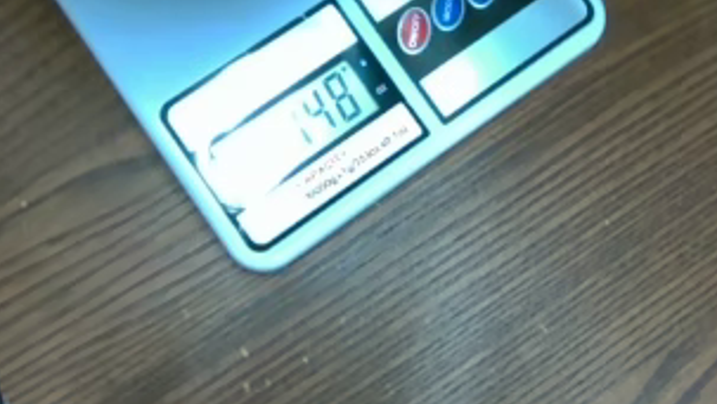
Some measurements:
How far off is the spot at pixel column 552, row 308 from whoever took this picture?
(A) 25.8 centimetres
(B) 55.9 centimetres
A
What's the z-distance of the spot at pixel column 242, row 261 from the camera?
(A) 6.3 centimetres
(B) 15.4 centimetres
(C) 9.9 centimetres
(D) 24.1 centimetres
D
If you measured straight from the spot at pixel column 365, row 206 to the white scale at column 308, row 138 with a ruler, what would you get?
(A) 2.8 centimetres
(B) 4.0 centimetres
A
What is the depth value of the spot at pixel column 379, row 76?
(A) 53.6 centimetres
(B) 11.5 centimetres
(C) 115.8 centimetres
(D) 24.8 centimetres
D
